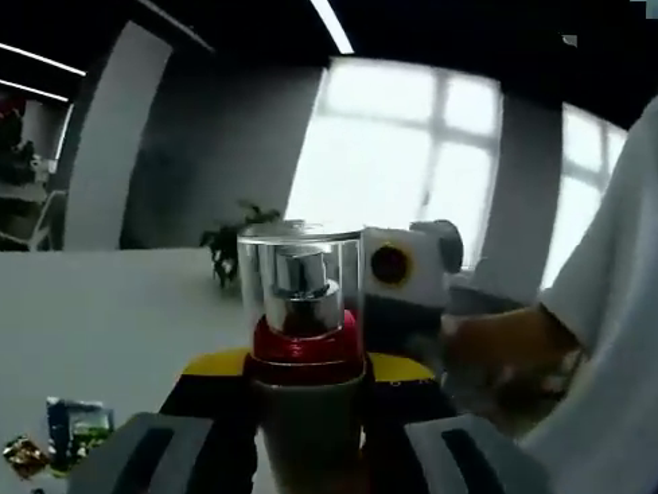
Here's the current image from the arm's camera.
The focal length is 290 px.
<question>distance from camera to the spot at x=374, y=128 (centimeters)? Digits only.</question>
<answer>242.5</answer>
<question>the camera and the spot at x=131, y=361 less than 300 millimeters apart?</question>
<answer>No.</answer>
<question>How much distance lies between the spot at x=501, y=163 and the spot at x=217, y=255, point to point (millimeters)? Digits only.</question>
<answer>2325</answer>
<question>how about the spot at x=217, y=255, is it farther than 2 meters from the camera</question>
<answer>No.</answer>
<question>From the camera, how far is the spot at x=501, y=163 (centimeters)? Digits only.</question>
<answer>208.8</answer>
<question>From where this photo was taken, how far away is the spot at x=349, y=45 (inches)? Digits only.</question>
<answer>80.0</answer>
